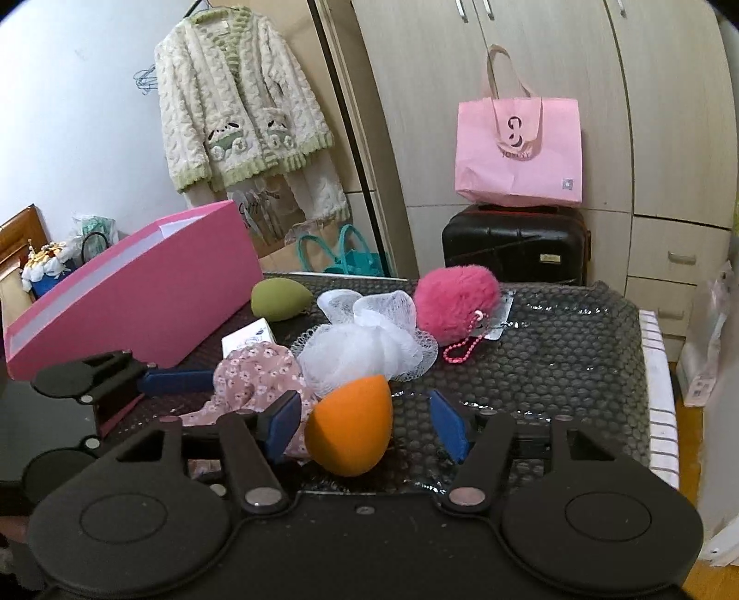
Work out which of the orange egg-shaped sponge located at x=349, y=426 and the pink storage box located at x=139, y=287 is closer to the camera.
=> orange egg-shaped sponge
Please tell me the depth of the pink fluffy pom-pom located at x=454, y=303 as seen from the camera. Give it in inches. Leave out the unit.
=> 8.4
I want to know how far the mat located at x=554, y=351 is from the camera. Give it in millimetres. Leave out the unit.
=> 197
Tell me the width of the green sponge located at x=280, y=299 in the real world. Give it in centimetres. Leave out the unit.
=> 3.9
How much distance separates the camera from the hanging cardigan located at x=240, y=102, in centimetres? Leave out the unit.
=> 86.6
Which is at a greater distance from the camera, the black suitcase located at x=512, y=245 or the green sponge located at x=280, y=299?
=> black suitcase
